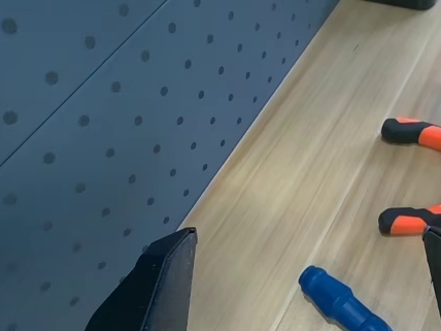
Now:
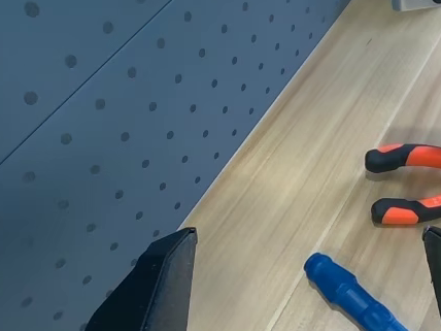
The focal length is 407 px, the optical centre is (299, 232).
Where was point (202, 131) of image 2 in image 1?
[190, 143]
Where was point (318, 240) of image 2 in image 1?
[312, 252]
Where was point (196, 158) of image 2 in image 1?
[184, 170]
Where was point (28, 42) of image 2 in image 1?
[6, 59]
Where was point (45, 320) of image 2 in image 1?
out of view
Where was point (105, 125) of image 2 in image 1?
[90, 141]
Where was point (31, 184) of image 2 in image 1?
[13, 206]
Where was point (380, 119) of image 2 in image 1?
[370, 126]
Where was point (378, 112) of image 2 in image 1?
[368, 119]
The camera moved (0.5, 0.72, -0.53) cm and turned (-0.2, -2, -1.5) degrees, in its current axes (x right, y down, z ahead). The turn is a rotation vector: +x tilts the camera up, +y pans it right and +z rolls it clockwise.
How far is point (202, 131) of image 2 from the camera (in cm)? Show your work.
Match in image 1: (190, 143)
Lens distortion: small
With the camera's turn undone = (190, 143) rotated by (0.2, 2, 1.5) degrees = (207, 140)
Shift in y = 140 - 131 = 9 px, too small to triangulate
Depth by eye ~ 28.2 cm
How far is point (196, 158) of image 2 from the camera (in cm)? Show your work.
Match in image 1: (184, 170)
Lens distortion: small
With the camera's turn undone = (184, 170) rotated by (0.2, 2, 1.5) degrees = (201, 166)
Shift in y = 166 - 158 = 8 px, too small to triangulate
Depth by eye ~ 28.7 cm
